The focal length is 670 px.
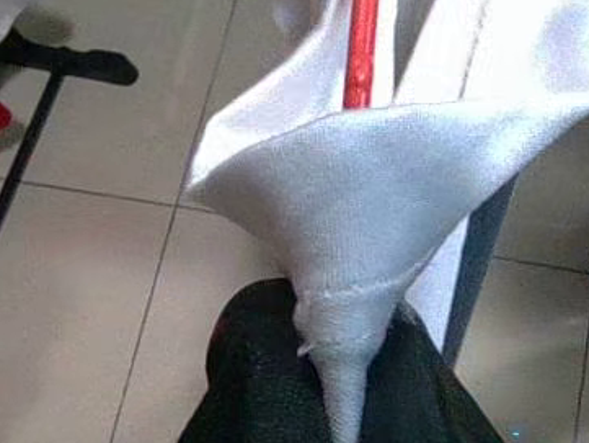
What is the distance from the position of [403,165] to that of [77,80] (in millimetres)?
1029

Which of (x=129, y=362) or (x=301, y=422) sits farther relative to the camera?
(x=129, y=362)

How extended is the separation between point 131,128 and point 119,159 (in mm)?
49

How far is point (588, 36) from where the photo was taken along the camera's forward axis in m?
0.084

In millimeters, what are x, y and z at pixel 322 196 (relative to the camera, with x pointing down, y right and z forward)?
(-2, 3, 64)

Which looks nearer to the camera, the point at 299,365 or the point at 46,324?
the point at 299,365

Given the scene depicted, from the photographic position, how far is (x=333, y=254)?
0.215 ft

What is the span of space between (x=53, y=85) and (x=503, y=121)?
3.438ft

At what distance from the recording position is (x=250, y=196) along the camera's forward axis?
6.9 centimetres

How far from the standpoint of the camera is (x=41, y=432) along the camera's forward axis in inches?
33.59

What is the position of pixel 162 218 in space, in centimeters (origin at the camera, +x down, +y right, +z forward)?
(-0.3, -18.5, 92.1)

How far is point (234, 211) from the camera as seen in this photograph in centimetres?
7.4

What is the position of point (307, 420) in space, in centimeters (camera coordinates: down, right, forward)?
(1.9, 0.1, 6.2)

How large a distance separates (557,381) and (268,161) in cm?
79.3

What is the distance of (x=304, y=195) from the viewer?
0.064 m

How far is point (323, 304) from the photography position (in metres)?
0.066

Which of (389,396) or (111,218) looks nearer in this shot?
(389,396)

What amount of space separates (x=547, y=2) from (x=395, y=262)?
0.047 metres

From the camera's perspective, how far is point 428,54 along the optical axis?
0.285 ft

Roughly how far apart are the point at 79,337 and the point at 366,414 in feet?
2.910

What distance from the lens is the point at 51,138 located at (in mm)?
989
